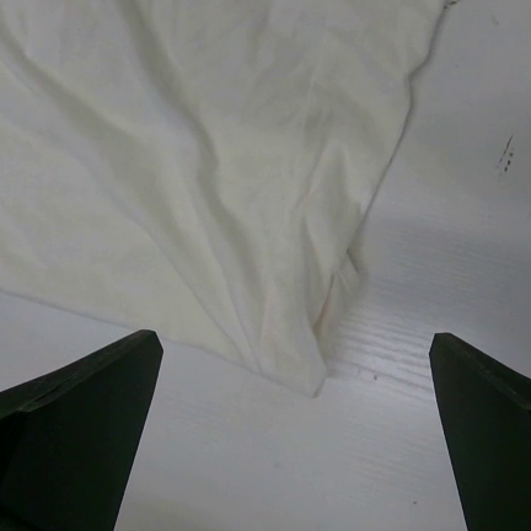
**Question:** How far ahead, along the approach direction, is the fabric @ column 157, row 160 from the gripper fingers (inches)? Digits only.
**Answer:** 4.9

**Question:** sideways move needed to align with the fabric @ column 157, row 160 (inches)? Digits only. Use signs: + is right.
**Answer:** -2.9

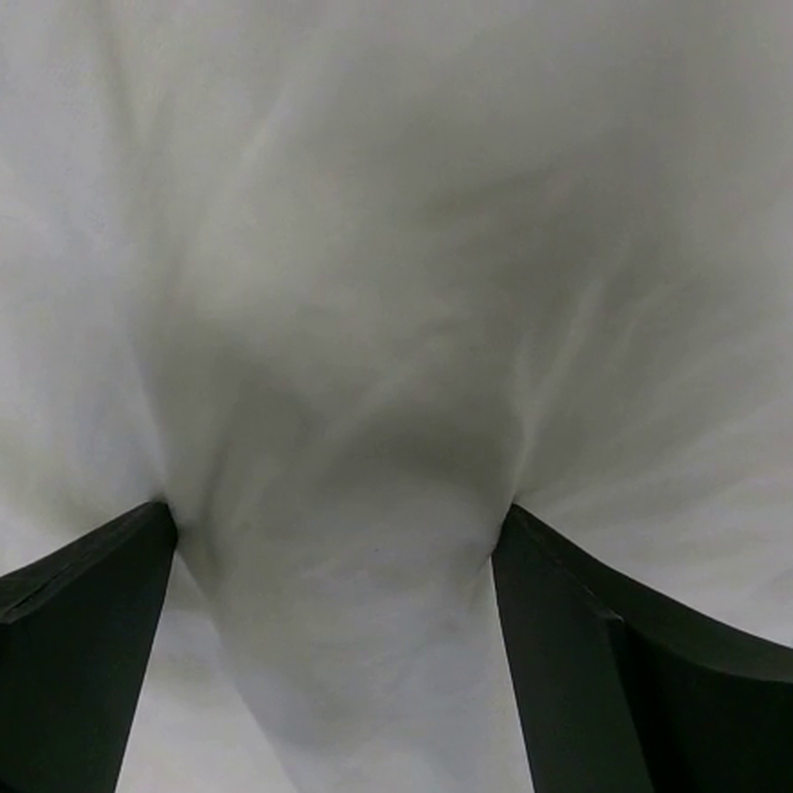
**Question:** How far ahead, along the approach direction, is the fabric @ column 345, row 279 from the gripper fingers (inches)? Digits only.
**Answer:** 0.5

